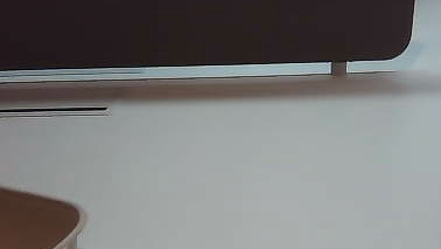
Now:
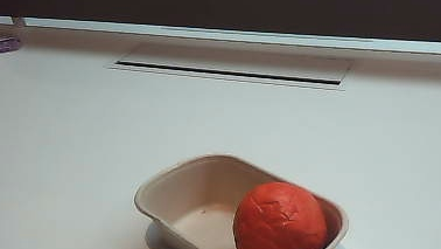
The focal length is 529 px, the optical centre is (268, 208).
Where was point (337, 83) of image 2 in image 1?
[104, 109]
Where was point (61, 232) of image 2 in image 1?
out of view
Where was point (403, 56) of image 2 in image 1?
[173, 82]
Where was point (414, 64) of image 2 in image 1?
[184, 87]
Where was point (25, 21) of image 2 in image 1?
out of view
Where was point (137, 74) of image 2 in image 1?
out of view
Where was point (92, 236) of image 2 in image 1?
out of view
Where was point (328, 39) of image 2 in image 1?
[95, 71]
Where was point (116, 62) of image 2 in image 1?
out of view
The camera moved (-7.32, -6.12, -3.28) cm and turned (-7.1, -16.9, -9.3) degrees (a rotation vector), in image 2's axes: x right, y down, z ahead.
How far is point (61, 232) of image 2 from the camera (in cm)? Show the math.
Same point in image 1: out of view, so can't triangulate
Estimated depth ≈ 51.0 cm
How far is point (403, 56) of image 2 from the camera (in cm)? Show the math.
Same point in image 1: (173, 82)
Lens distortion: small
With the camera's turn undone = (173, 82) rotated by (7.1, 16.9, 9.3) degrees = (357, 9)
Disparity in y = 9 - 56 = -47 px
Pixels from centre = 9 - 208 = -199 px
Depth = (focal length · move down - pixels from centre · move ahead) / disparity = (529 · (-6.12) - (-199) · (-3.28)) / (-47) = (-3237.48 - 652.72) / (-47) = -3890.2 / (-47) = 82.8 cm
